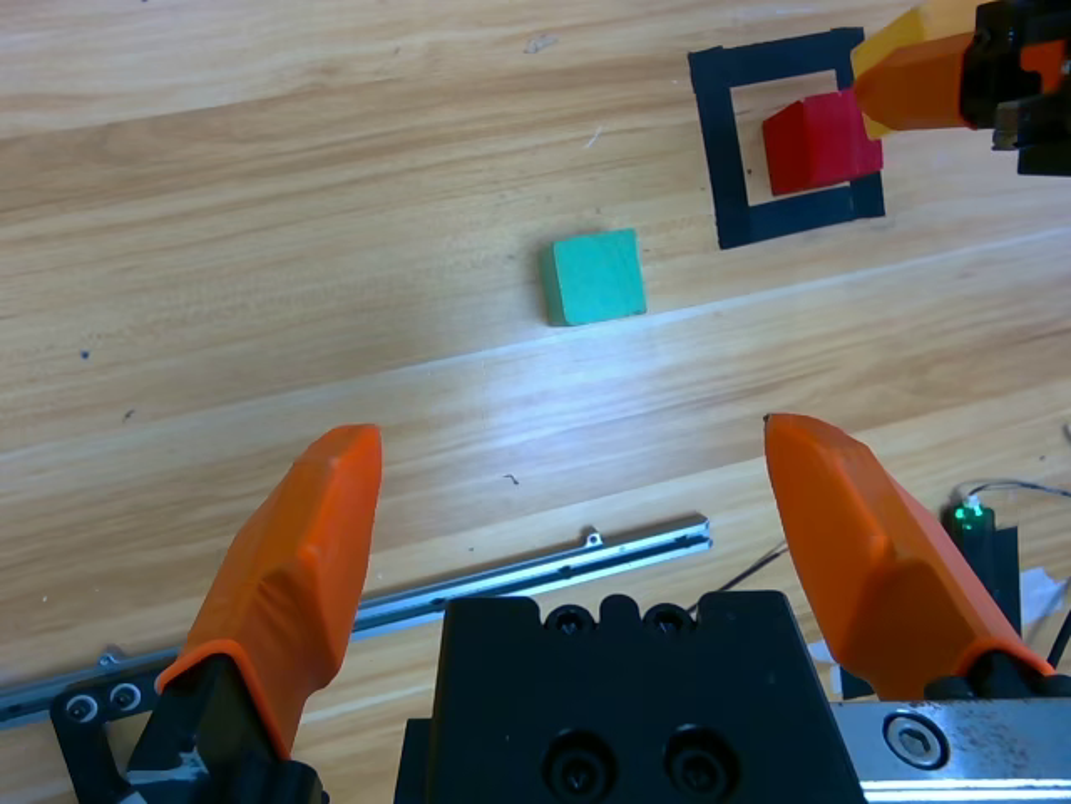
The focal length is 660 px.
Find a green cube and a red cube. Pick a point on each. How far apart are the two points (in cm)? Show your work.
Green cube: at (593, 280), depth ~ 30.7 cm
Red cube: at (820, 146), depth ~ 31.7 cm
Gap across the image ~ 13.0 cm
Depth gap = 31.7 - 30.7 = 1.0 cm
Distance = sqrt(gap across the image**2 + depth gap**2) = sqrt(13.0**2 + 1.0**2) = 13.0 cm
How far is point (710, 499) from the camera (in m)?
0.372
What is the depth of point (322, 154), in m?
0.319
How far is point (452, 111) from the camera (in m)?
0.326
